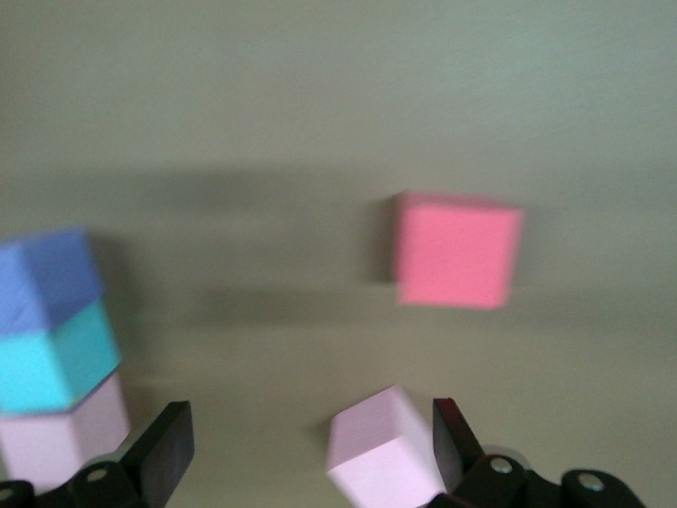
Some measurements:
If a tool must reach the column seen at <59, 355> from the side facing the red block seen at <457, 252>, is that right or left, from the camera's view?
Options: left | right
right
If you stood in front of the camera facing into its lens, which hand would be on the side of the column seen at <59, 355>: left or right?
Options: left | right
right
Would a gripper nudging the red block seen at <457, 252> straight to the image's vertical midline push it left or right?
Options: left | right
left
